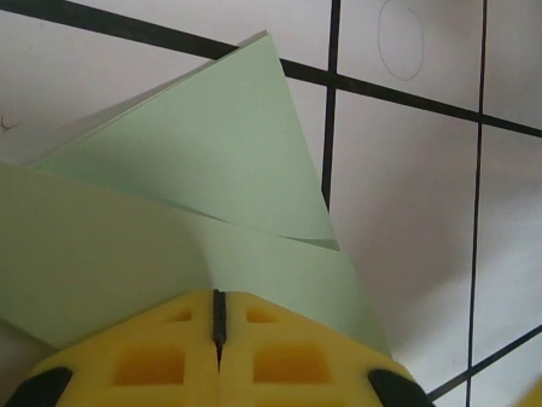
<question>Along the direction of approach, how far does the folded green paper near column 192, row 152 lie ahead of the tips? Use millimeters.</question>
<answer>14 mm forward.</answer>
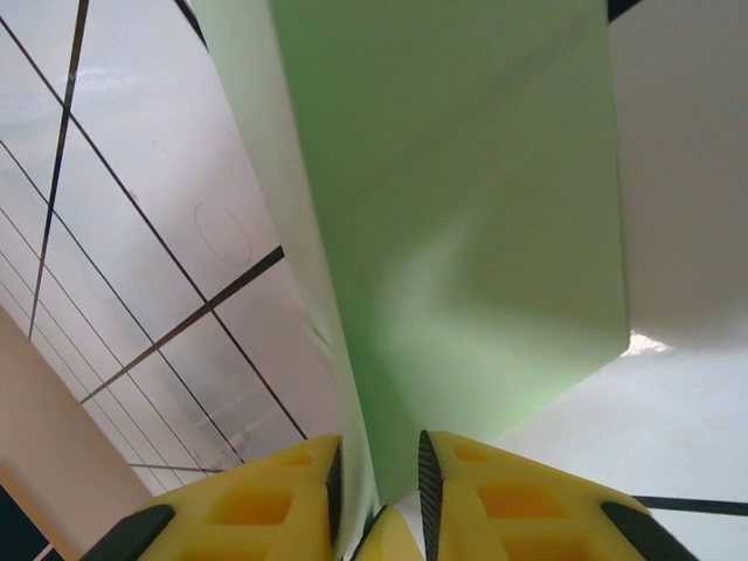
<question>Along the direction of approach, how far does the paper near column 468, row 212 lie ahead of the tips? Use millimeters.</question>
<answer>24 mm forward.</answer>
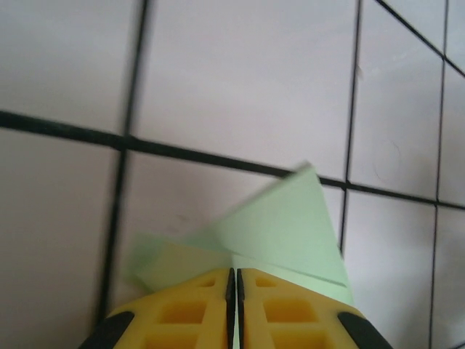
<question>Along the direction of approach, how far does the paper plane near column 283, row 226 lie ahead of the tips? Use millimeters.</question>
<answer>22 mm forward.</answer>
